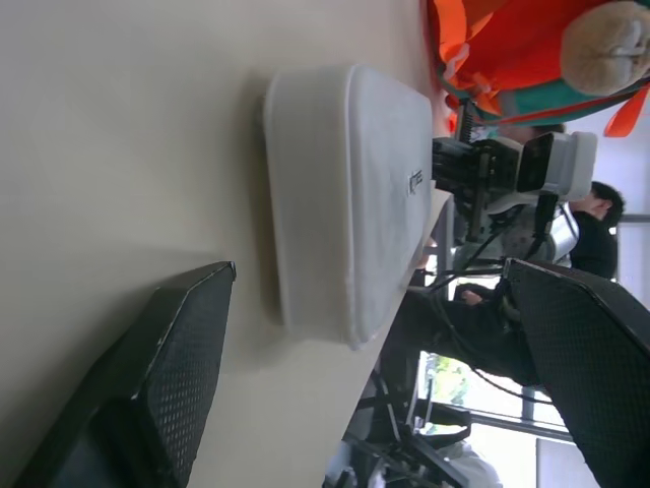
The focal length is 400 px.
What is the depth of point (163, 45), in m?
0.08
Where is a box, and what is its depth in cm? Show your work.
Location: (345, 194)
Edge pixels: (343, 67), (363, 346)
Size in pixels = √((363 - 343)² + (346 - 67)²) = 280 px
Actual size ≈ 7.7 cm
Distance = focal length × actual size / size in pixels = 400 × 7.7 / 280 = 11.0 cm
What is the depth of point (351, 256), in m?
0.11
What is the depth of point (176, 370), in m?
0.06
